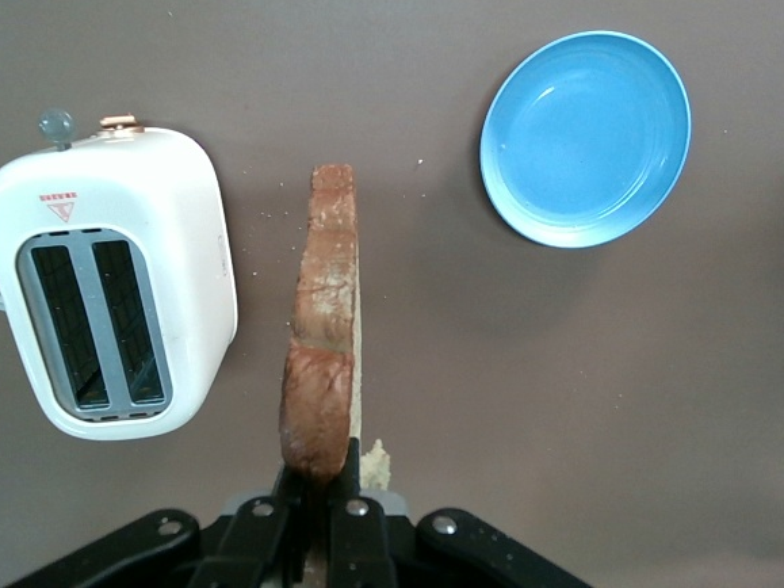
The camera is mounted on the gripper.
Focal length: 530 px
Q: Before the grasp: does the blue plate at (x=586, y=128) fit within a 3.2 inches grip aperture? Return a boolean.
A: False
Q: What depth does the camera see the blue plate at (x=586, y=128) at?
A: Roughly 20 inches.
